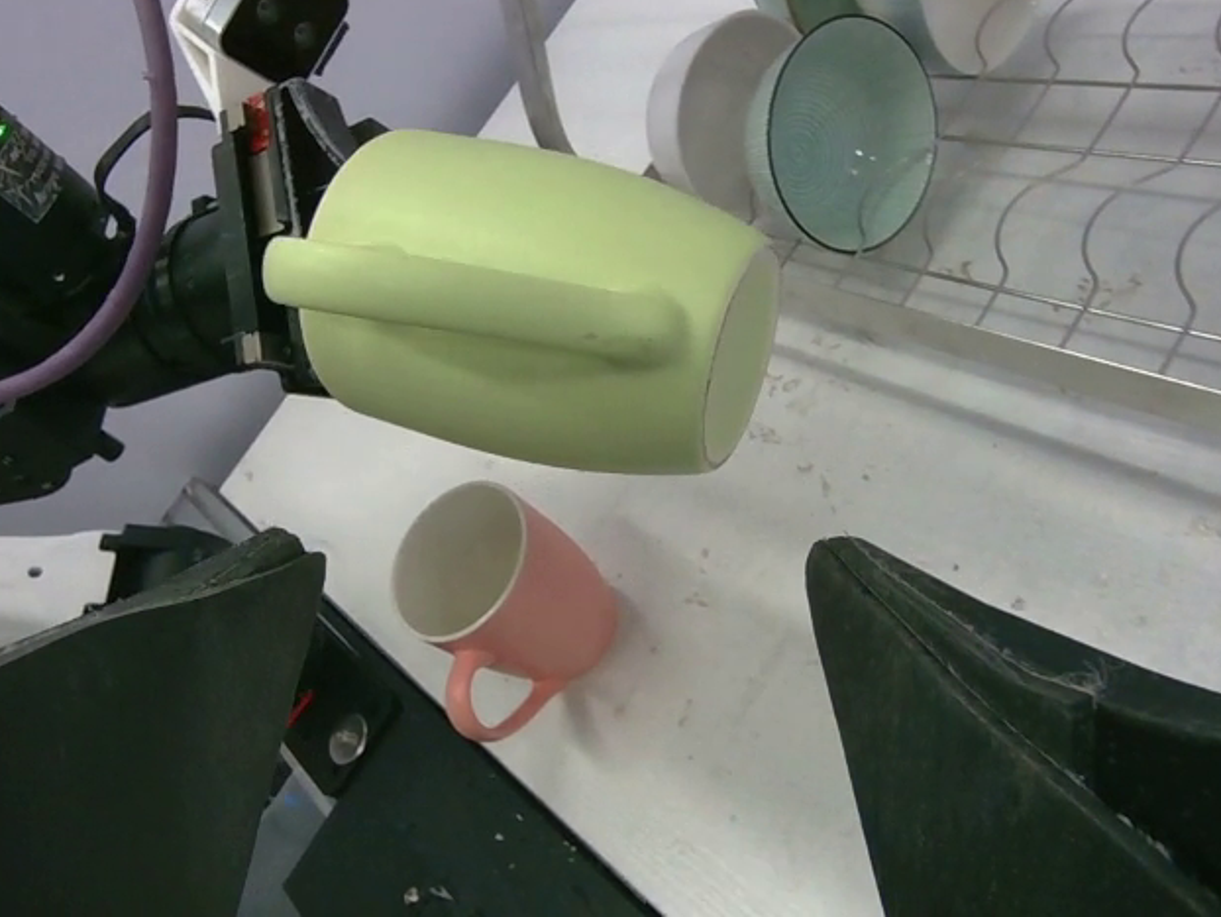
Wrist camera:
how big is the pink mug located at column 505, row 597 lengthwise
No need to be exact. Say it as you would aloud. twelve centimetres
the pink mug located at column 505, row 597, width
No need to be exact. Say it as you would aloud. eight centimetres
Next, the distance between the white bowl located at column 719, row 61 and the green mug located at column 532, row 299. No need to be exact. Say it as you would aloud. thirty-three centimetres
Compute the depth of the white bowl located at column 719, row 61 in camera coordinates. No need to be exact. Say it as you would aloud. forty-four centimetres
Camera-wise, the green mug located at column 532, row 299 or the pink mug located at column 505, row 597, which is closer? the green mug
